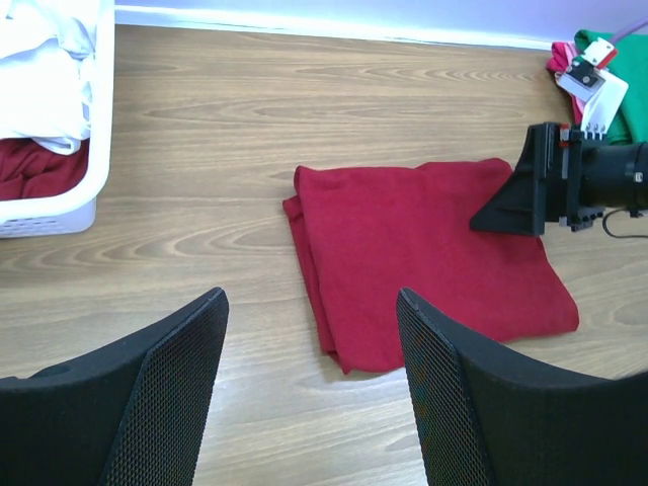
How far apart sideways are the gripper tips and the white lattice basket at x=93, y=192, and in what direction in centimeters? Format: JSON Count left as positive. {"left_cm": 15.8}
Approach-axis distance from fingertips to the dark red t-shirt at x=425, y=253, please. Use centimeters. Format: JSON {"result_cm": 18.5}
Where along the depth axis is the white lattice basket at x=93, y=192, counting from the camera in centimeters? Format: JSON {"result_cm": 27.8}
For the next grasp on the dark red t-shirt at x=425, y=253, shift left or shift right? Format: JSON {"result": "right"}
